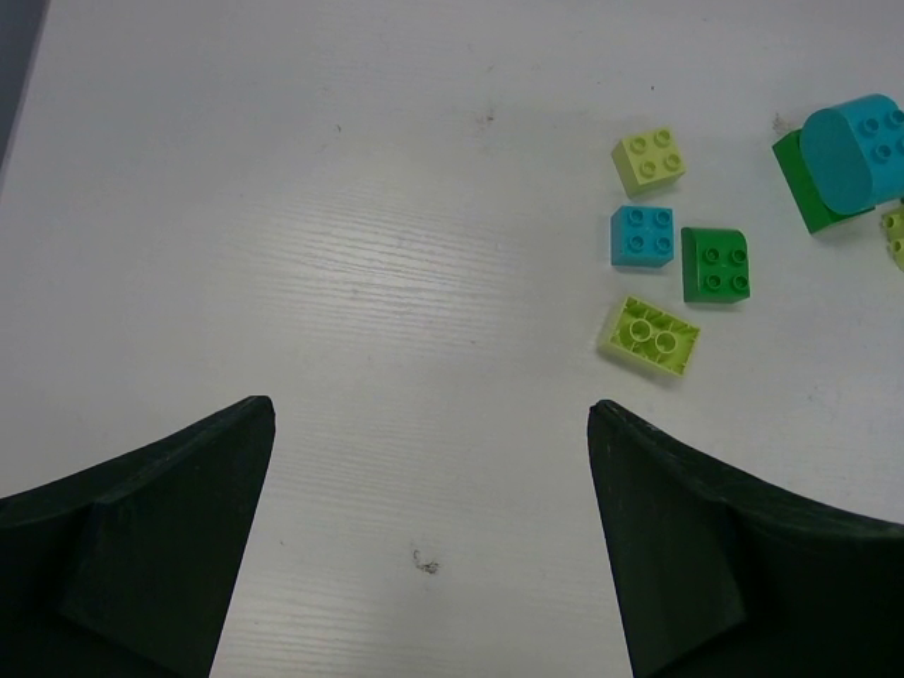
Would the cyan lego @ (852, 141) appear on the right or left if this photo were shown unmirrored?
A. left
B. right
B
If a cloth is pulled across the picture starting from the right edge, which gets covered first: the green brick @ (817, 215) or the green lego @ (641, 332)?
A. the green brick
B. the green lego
A
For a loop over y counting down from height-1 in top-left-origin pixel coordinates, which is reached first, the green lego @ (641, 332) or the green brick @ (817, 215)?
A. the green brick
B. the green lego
B
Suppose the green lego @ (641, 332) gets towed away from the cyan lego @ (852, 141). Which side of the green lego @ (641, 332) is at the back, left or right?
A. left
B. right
B
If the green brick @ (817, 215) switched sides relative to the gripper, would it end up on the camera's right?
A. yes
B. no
B
